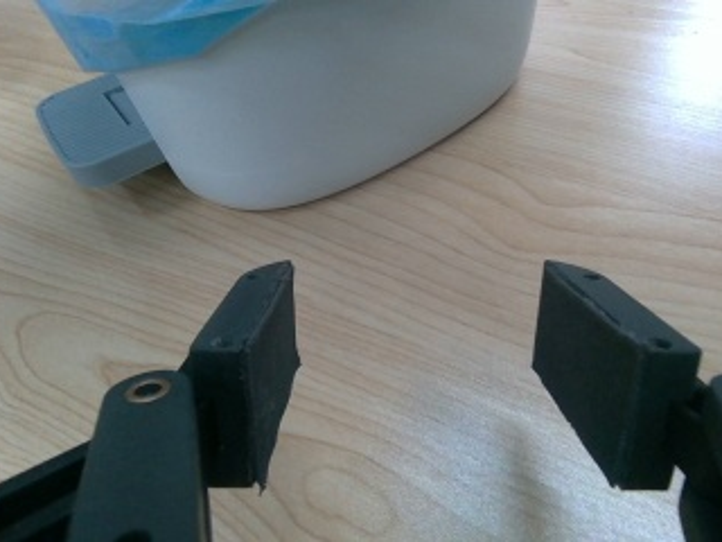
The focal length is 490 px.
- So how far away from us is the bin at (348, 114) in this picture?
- 163 millimetres
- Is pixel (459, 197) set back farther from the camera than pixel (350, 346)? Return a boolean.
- true
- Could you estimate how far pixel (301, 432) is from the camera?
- 134 millimetres
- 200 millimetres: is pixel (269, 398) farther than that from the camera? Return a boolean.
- false
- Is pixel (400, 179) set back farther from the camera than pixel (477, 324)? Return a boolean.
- true
